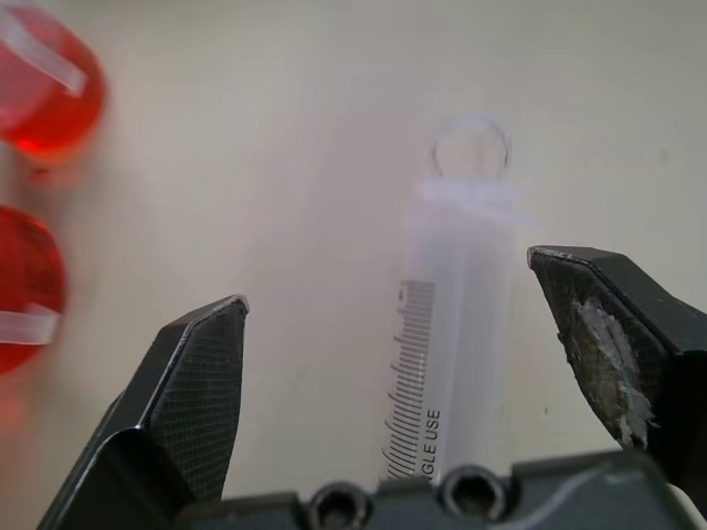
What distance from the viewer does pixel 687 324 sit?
61 millimetres

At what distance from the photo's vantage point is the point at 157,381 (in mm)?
66

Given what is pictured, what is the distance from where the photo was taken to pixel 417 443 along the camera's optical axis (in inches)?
5.01

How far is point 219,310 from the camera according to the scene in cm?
8.9

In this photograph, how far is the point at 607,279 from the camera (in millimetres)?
72

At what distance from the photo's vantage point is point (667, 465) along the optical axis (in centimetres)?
6.1

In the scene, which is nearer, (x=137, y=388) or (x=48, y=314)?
(x=137, y=388)

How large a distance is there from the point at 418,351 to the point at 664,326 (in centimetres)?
7.5

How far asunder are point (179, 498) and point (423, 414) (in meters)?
0.080

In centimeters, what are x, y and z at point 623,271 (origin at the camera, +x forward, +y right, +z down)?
(7.4, 4.6, 0.1)

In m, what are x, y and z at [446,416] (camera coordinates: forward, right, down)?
(0.127, 0.028, 0.044)

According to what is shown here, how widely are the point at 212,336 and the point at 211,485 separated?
0.085 feet

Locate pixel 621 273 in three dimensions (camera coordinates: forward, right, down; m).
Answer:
(0.073, 0.046, 0.002)

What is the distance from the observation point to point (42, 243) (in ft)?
0.568

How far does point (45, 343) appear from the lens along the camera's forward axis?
0.167m

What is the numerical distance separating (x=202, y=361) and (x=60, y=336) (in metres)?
0.124

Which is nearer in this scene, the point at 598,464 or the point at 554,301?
the point at 598,464

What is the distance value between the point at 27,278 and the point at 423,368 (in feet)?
0.506

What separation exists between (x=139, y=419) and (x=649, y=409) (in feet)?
0.237

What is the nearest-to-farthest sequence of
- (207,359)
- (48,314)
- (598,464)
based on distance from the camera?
1. (598,464)
2. (207,359)
3. (48,314)

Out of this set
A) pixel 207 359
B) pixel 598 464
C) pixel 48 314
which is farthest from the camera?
pixel 48 314

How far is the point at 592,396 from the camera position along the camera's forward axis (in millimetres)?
78
